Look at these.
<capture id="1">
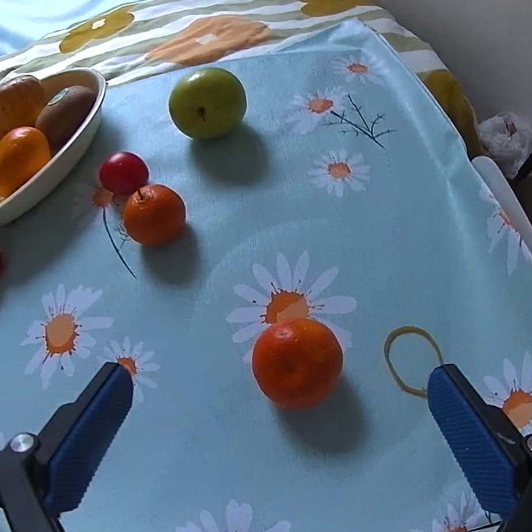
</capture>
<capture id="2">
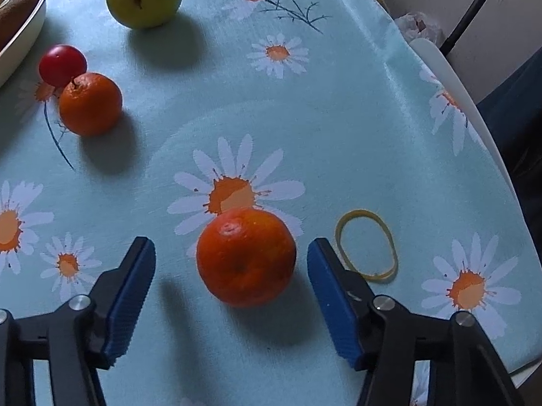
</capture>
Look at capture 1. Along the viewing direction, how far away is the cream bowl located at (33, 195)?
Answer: Close to 20.5cm.
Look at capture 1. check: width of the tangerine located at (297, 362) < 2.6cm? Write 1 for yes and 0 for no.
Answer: 0
